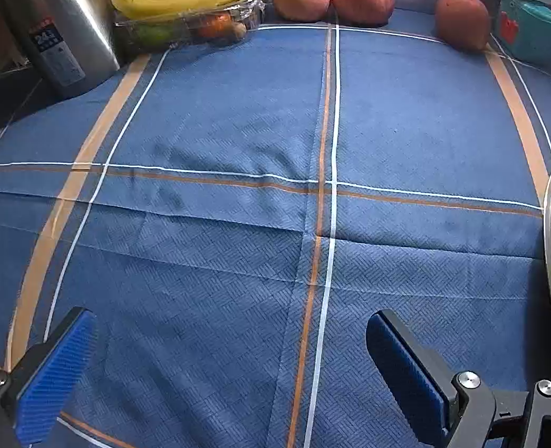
How much greater is the camera distance to the steel thermos jug at x=49, y=11 than to the spot at x=45, y=352? Roughly is fine. 154 mm
Tell me the distance from the viewpoint to the spot at x=141, y=339. Roughly is fine. 189 mm
Give me the range from the camera to the spot at x=156, y=436. Roughly is fine. 159 mm
How far into the scene is the spot at x=280, y=26, counting from the camera? Roughly is fine. 337 mm
what is the distance from camera to the spot at x=20, y=123 minus the distance to the spot at x=228, y=293
Roughly is fine. 116 mm
Camera distance of the spot at x=491, y=169? Roughly is fine. 228 mm
Taking depth into account, what's the distance between the steel thermos jug at x=49, y=11 and the spot at x=491, y=169? Roughly is fine. 457 mm
